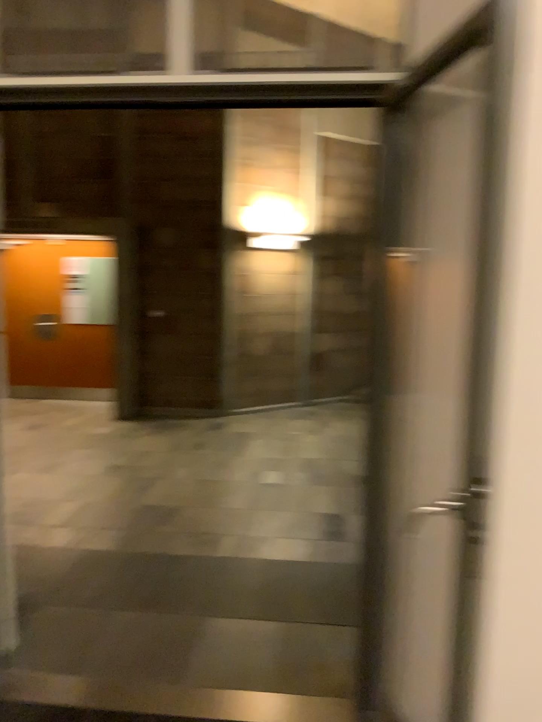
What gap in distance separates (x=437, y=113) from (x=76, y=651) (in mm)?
2420

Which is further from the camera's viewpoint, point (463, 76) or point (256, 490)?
point (256, 490)

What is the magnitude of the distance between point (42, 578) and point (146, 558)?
541 millimetres

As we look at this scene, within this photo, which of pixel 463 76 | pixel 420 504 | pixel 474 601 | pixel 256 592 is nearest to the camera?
pixel 474 601

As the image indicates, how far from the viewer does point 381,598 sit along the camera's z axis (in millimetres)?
2186

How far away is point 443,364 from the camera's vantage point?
186cm

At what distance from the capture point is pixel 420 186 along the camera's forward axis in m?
1.87

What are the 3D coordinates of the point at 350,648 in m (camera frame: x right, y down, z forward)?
(0.33, 1.21, 2.53)

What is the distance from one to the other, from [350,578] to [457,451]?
168cm

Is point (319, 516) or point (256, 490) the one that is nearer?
point (319, 516)

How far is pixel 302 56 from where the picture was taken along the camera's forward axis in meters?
1.95

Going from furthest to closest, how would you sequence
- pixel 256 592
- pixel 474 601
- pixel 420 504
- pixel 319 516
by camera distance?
pixel 319 516
pixel 256 592
pixel 420 504
pixel 474 601

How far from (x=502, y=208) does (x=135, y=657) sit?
7.13 ft

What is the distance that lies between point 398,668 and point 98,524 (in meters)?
2.32

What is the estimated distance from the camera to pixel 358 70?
76.4 inches

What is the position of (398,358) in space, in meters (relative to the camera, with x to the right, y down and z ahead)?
(0.41, 0.00, 1.96)

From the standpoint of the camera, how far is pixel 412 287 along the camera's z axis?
1922mm

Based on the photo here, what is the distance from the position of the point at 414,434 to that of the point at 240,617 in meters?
1.37

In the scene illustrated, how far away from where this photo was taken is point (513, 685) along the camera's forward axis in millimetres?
1562

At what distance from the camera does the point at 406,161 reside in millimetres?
1857

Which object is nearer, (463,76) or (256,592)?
(463,76)

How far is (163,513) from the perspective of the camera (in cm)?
404

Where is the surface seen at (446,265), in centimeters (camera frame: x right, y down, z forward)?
(53, -28, 183)
